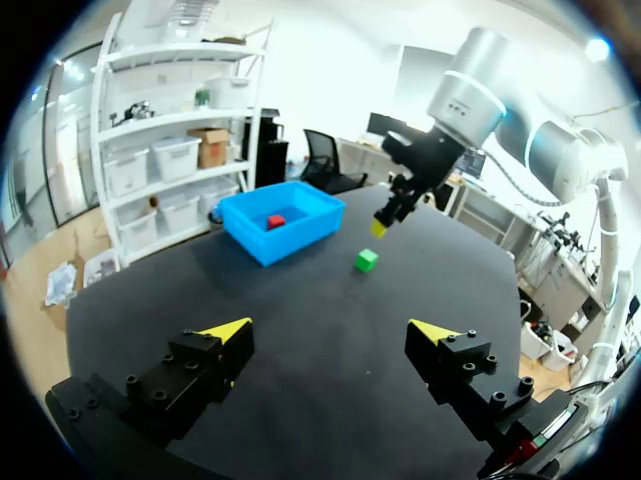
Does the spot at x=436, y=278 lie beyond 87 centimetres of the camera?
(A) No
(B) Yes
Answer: (A) No
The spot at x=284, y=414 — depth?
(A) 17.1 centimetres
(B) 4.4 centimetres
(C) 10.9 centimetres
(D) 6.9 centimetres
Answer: (A) 17.1 centimetres
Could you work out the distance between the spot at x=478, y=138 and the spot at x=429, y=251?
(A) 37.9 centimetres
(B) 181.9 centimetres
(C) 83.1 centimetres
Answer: (A) 37.9 centimetres
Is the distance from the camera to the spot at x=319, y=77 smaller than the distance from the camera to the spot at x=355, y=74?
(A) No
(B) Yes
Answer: (B) Yes
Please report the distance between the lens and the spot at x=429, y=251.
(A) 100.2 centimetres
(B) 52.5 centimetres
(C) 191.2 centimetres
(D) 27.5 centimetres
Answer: (B) 52.5 centimetres
